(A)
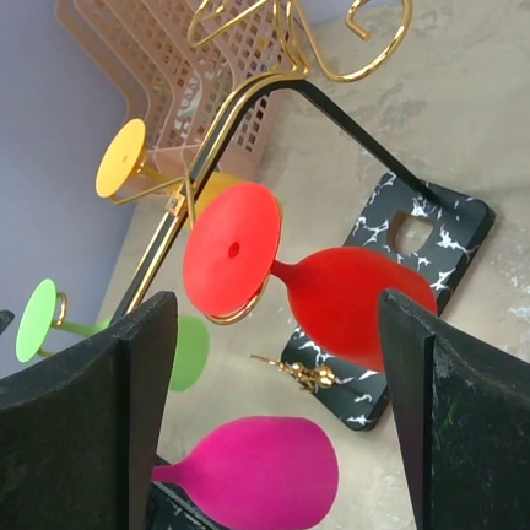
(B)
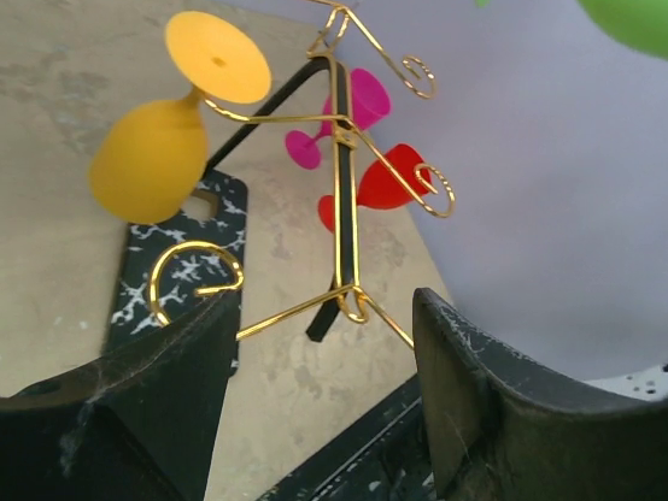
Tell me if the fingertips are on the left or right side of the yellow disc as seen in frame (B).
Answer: right
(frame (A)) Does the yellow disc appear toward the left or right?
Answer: left
